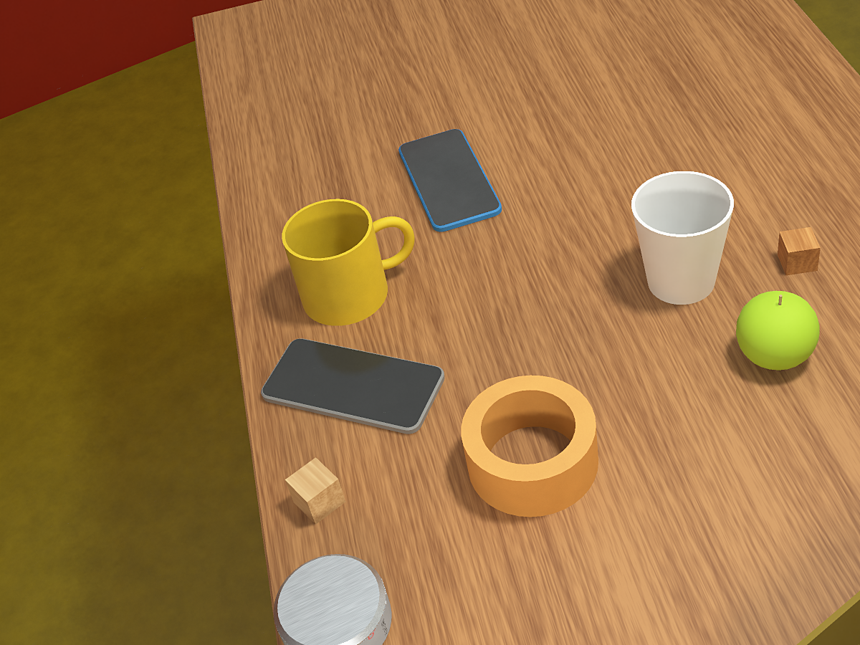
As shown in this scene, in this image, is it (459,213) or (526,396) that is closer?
(526,396)

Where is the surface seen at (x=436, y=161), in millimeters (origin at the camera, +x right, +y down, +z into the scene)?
(7, -172, 1261)

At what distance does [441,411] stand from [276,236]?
310 mm

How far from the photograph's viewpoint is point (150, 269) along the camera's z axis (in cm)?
265.1

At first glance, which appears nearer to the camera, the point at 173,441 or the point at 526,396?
the point at 526,396

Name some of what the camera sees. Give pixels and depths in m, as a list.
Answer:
- cup [681, 212]: 1.082 m
- phone [449, 180]: 1.235 m

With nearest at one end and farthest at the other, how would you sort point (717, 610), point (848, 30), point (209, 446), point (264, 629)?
1. point (717, 610)
2. point (264, 629)
3. point (209, 446)
4. point (848, 30)

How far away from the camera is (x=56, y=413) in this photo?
2.381 metres

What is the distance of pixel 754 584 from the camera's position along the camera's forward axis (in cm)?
87.0

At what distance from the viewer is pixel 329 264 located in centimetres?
106.4

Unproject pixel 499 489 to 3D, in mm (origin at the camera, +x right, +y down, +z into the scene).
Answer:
(55, 131, 924)

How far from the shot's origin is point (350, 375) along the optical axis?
3.489 ft

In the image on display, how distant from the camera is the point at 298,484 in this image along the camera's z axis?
0.956 metres

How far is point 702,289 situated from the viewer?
41.86 inches

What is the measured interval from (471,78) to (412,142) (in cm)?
13.8

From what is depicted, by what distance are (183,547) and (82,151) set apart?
1314 mm

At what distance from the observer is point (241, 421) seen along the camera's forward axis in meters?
2.296

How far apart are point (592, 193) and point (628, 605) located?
47.5cm
